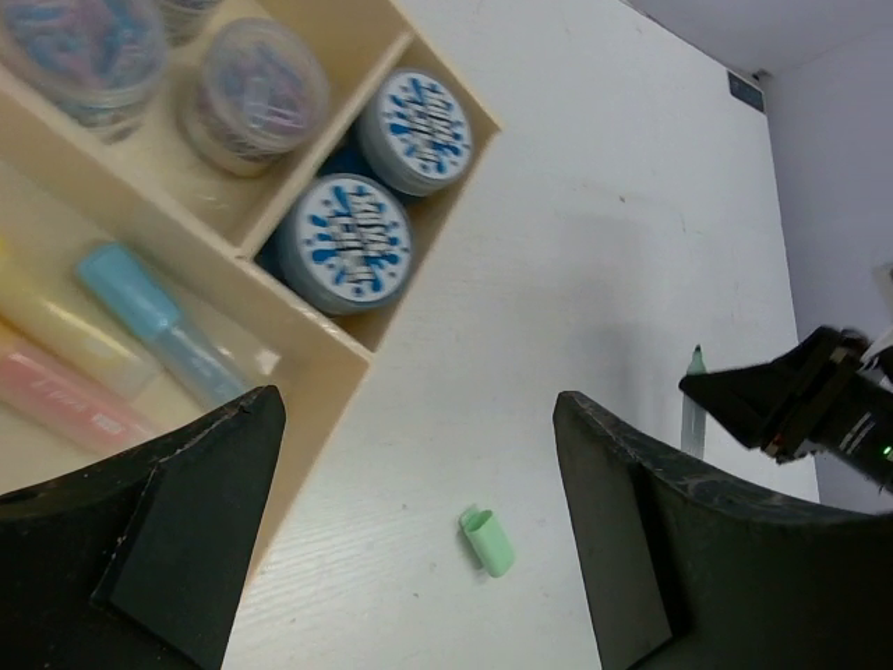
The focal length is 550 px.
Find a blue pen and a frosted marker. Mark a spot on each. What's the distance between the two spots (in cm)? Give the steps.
Blue pen: at (109, 271), depth: about 23.9 cm
Frosted marker: at (692, 412), depth: about 45.4 cm
Gap across the image: about 36.9 cm
Depth gap = 45.4 - 23.9 = 21.5 cm
Distance = sqrt(gap across the image^2 + depth gap^2) = sqrt(36.9^2 + 21.5^2) = 42.7 cm
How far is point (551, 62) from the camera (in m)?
0.480
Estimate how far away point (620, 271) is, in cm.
50.7
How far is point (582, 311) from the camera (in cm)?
46.7
